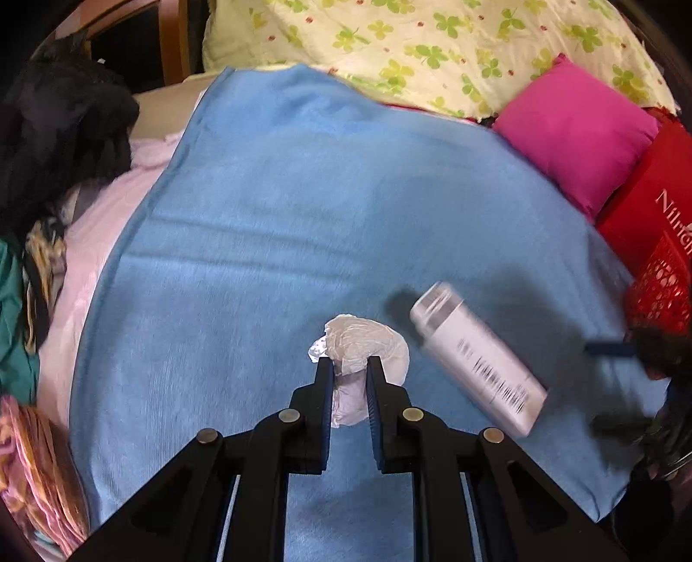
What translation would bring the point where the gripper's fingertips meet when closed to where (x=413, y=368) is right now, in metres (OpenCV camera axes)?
(0.046, 0.014, 0.041)

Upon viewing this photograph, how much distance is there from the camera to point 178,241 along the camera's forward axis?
21.0cm

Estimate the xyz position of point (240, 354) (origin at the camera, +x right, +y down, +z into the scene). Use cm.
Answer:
(-6.9, 3.8, 16.3)

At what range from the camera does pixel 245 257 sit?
0.205 m

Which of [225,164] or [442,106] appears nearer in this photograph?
[225,164]

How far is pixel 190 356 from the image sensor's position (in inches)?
6.21

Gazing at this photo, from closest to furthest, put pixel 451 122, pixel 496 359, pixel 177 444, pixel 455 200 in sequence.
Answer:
pixel 177 444 → pixel 496 359 → pixel 455 200 → pixel 451 122

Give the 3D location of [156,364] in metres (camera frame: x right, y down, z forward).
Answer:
(-0.134, 0.048, 0.150)

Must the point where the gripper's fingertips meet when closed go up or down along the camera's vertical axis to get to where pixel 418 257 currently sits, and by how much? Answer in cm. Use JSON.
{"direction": "up", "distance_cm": 6.9}

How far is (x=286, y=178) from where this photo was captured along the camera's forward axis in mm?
272

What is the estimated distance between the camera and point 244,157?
29.5cm

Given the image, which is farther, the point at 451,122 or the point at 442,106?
the point at 442,106

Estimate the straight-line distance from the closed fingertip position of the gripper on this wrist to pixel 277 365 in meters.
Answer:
0.055

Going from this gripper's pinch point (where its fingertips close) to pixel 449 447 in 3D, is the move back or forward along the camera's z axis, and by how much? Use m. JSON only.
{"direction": "back", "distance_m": 0.068}

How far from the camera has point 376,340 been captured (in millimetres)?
133

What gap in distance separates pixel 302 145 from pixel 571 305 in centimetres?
39.4

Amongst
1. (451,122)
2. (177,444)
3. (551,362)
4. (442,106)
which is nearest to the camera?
(177,444)

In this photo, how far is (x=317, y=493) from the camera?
12.3 centimetres

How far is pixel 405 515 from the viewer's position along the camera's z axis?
0.117 meters

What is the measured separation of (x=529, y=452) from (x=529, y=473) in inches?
5.71

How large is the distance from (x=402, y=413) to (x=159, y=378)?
0.162 m

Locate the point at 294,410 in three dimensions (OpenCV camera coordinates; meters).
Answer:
(-0.017, 0.038, 0.083)

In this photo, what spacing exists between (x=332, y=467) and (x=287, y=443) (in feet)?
0.274

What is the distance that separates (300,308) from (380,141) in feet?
1.006

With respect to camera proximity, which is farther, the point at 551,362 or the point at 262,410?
the point at 551,362

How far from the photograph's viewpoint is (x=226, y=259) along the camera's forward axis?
0.664 feet

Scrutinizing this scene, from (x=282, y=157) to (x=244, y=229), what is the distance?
13.9 centimetres
